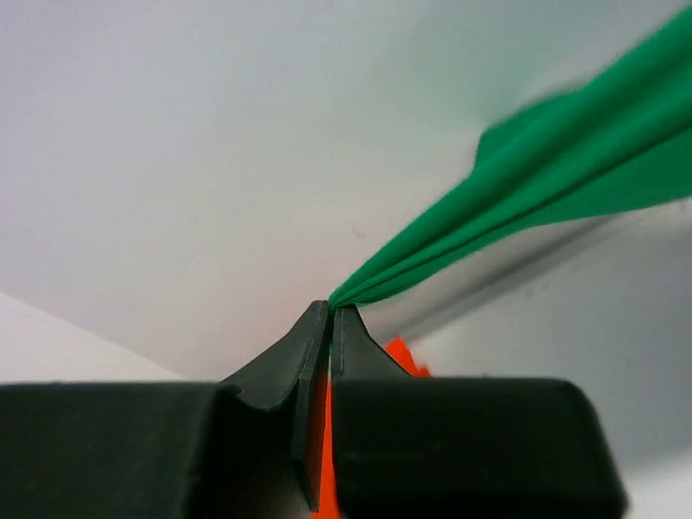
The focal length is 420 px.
Input: Give me the range from the camera to the spot at pixel x=109, y=184. In centimetres, please.
Output: 44.3 cm or so.
Input: Estimate the distance that separates the spot at pixel x=238, y=90 and the spot at pixel x=526, y=474. In centimetres, please.
Output: Roughly 43.6 cm.
Input: Can you tell how far the spot at pixel x=295, y=267 is from the camera? In centimetres, please.
Output: The depth is 57.7 cm.
Input: Quick one: depth of the spot at pixel x=269, y=332? In centimetres, please.
Output: I'd estimate 65.8 cm.
Input: Measured from the camera, is the spot at pixel x=238, y=90 farther than the spot at pixel x=526, y=474?
Output: yep
Input: Depth of the spot at pixel x=273, y=17 from the viewer? In centimetres, please.
Output: Approximately 37.0 cm.
